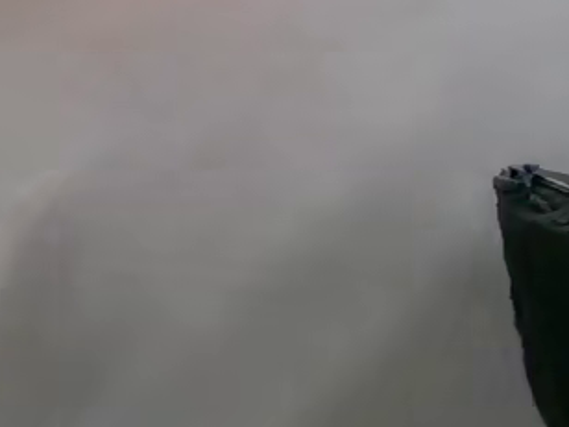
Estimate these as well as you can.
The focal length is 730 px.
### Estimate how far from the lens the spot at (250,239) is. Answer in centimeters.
11.0

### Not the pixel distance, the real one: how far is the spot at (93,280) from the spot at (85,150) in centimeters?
2.5

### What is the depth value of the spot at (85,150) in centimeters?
12.0

